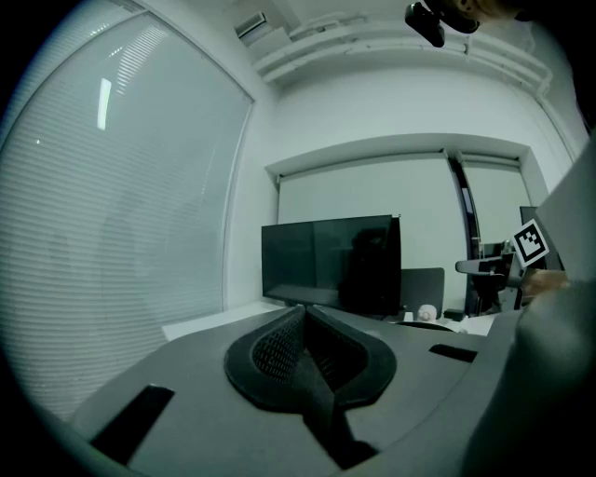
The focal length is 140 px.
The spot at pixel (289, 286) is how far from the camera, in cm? 59.2
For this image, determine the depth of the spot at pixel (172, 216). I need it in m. 0.471
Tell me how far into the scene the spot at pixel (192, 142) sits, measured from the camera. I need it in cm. 50.9
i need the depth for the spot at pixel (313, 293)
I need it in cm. 54.2
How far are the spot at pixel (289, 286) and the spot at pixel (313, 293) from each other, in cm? 11.3
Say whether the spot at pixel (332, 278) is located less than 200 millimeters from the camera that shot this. No.
